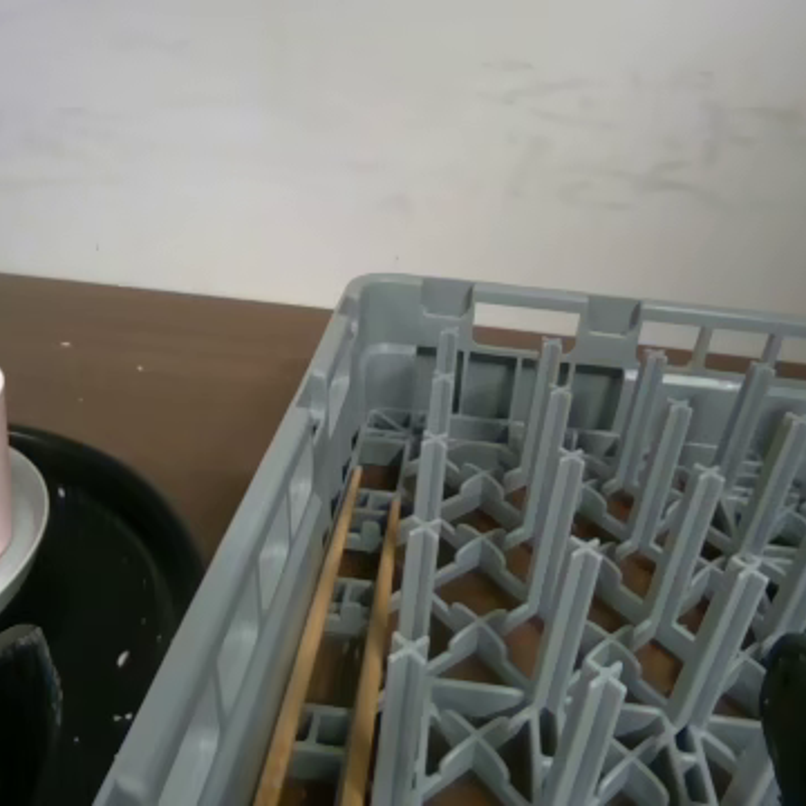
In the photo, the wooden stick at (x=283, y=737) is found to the left of the gripper.
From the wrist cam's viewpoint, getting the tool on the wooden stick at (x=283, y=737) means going down.
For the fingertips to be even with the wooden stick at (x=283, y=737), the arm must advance 4.2 inches.
